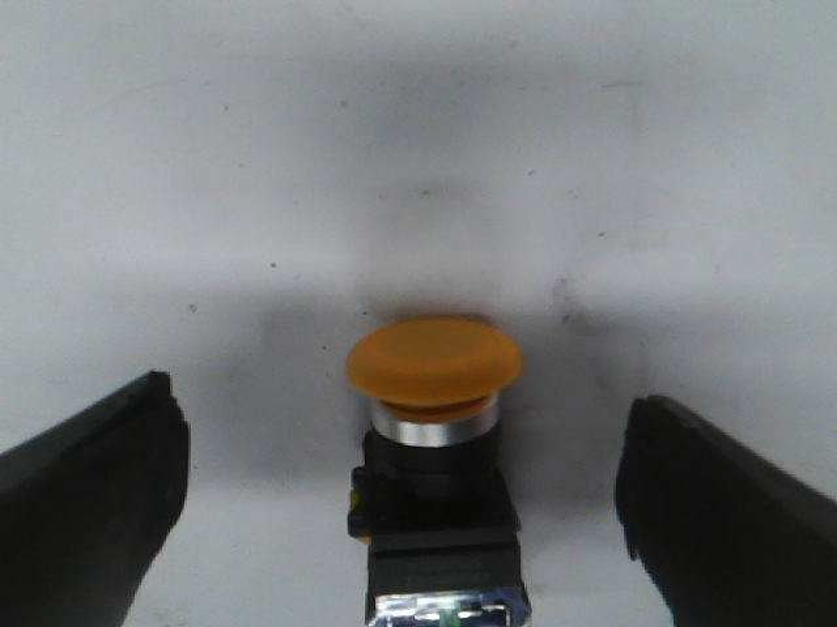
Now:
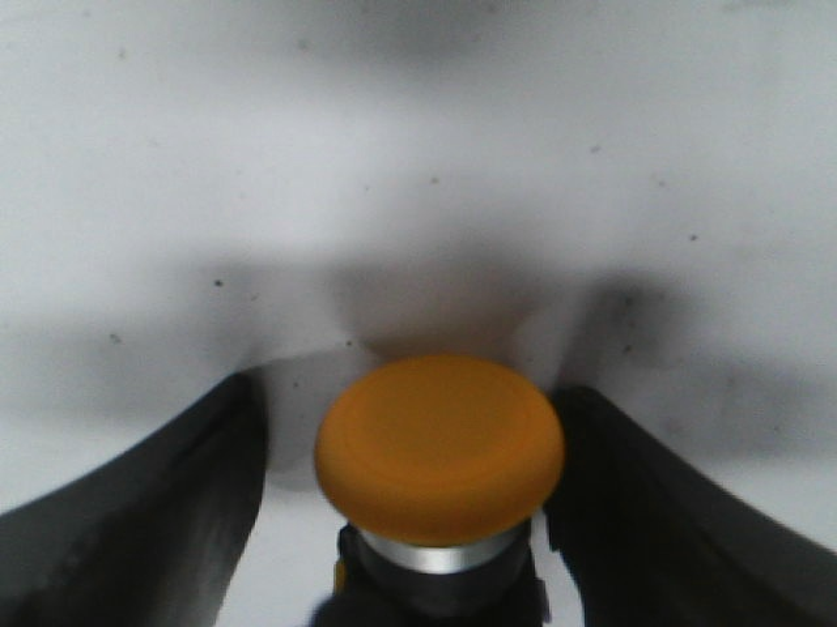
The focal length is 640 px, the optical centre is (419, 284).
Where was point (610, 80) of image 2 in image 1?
[537, 128]
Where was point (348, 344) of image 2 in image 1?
[364, 313]
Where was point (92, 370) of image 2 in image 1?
[173, 337]
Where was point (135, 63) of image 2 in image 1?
[235, 115]
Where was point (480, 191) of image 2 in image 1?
[457, 200]
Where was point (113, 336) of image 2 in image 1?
[193, 309]
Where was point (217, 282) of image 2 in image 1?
[274, 267]
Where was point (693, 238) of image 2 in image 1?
[601, 234]
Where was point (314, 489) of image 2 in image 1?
[333, 442]
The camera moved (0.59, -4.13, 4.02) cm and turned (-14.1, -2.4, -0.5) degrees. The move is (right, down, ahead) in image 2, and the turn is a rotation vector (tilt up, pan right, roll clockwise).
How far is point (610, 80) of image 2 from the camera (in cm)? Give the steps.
Match in image 1: (537, 128)
Lens distortion: small
Corrected for the turn = (537, 128) rotated by (14.1, 2.4, 0.5) degrees = (580, -55)
Parallax in y = -55 − 80 = -135 px
Pixels from centre = -55 − 284 = -339 px
Depth = (focal length × move down − pixels from centre × move ahead) / parallax = (640 × (-4.13) − (-339) × 4.02) / (-135) = (-2643.2 − (-1362.78)) / (-135) = -1280.42 / (-135) = 9.5 cm
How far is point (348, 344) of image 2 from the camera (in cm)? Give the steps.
Match in image 1: (364, 313)
Lens distortion: small
Corrected for the turn = (364, 313) rotated by (14.1, 2.4, 0.5) degrees = (391, 153)
Parallax in y = 153 − 344 = -191 px
Pixels from centre = 153 − 284 = -131 px
Depth = (focal length × move down − pixels from centre × move ahead) / parallax = (640 × (-4.13) − (-131) × 4.02) / (-191) = (-2643.2 − (-526.62)) / (-191) = -2116.58 / (-191) = 11.1 cm
